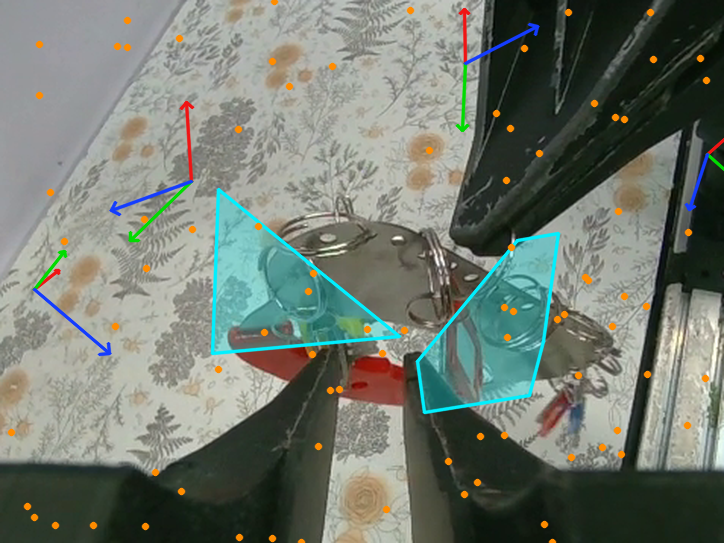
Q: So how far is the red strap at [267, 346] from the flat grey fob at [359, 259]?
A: about 5.0 centimeters
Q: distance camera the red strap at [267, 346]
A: about 18.3 centimeters
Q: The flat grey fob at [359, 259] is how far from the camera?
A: about 15.1 centimeters
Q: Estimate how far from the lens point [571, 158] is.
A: about 13.0 centimeters
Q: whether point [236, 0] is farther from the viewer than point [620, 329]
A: yes
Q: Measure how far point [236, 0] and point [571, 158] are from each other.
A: about 85.6 centimeters
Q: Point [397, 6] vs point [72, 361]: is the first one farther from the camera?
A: yes
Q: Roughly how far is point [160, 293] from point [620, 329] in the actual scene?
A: about 45.5 centimeters
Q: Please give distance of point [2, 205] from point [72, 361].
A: about 24.5 centimeters
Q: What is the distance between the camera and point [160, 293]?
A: about 63.3 centimeters
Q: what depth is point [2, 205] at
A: about 72.7 centimeters
